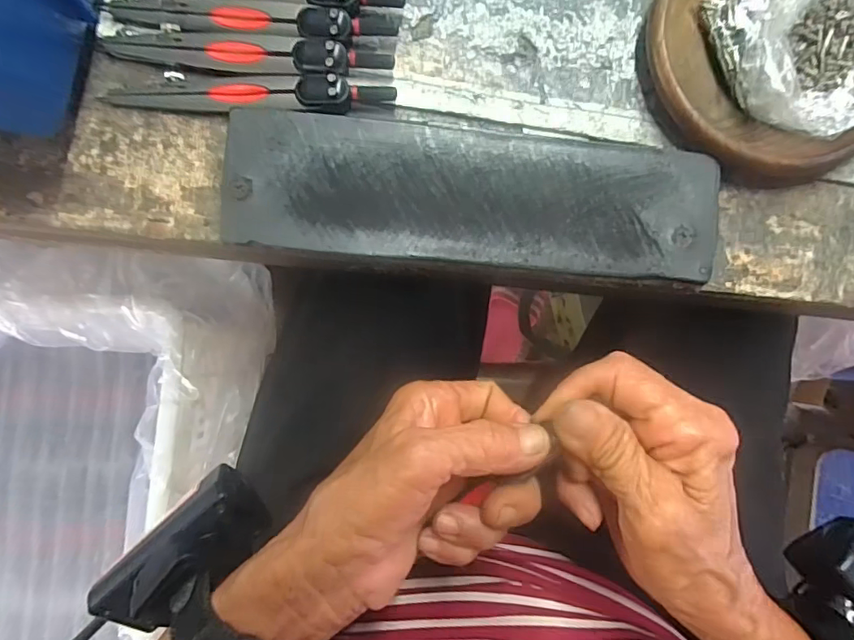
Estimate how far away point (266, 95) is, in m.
0.221
